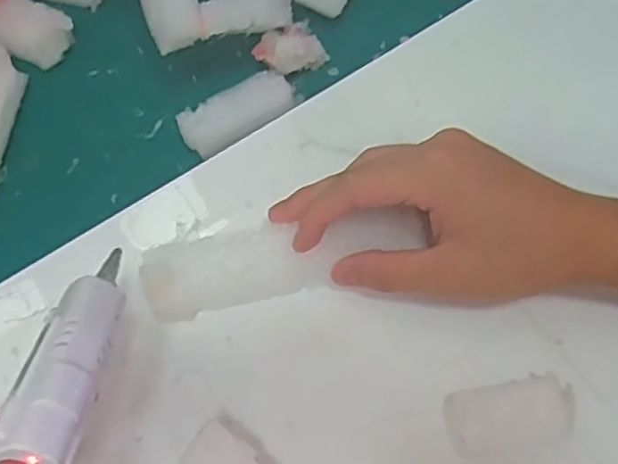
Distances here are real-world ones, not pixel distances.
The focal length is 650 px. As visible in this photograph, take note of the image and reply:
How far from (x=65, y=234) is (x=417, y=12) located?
254 millimetres

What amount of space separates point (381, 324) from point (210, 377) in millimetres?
88

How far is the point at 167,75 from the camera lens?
0.410m

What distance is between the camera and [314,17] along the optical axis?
1.348 feet

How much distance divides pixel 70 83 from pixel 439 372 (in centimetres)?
28.3

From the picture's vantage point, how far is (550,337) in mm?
316

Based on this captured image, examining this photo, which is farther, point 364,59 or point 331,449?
point 364,59

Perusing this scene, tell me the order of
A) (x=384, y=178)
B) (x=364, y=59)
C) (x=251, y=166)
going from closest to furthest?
1. (x=384, y=178)
2. (x=251, y=166)
3. (x=364, y=59)

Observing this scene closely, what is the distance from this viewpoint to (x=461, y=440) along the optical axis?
293 mm

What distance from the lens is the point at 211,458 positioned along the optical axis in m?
0.284

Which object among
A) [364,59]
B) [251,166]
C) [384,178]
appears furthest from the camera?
[364,59]

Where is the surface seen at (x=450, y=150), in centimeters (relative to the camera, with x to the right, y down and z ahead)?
(6.3, -3.6, 28.7)

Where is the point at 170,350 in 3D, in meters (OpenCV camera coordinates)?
(-0.068, 0.059, 0.326)

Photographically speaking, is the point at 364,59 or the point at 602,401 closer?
the point at 602,401

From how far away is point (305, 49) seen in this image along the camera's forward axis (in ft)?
1.267

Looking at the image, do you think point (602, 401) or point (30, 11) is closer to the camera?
point (602, 401)

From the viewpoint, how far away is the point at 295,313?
33.0 centimetres

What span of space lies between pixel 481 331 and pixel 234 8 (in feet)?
0.709

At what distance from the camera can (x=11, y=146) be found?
0.390 m

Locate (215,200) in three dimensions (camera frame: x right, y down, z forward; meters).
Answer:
(-0.051, -0.017, 0.360)

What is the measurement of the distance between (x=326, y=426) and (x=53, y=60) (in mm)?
281

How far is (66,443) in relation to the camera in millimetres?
227

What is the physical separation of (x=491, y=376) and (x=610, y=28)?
0.246 metres
